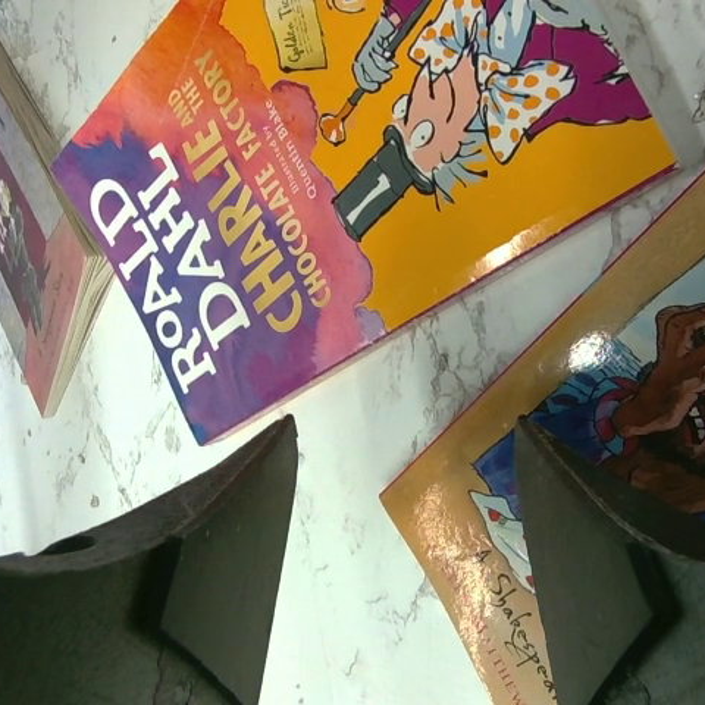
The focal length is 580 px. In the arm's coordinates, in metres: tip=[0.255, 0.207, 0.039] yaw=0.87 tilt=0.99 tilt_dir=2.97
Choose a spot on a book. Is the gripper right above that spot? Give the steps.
Book: at (290, 190)
Spot straight below the gripper: (455, 421)
Gap right in the image ≈ -0.049 m
Gap up in the image ≈ 0.069 m
Image right, in the arm's axes = (cos(yaw), sin(yaw)) = (cos(0.87), sin(0.87)) = (0.645, 0.764)
Image up, in the arm's axes = (-sin(yaw), cos(yaw)) = (-0.764, 0.645)
Move = gap right × image right + gap up × image up = -0.049 × (0.645, 0.764) + 0.069 × (-0.764, 0.645) = (-0.084, 0.007) m
Target = tip + move = (0.255, 0.207) + (-0.084, 0.007) = (0.171, 0.214) m
Distance to move = √((-0.084)² + 0.007²) = 0.084 m
Lined up (within 0.02 m)? 0.084 ≥ 0.02, so no
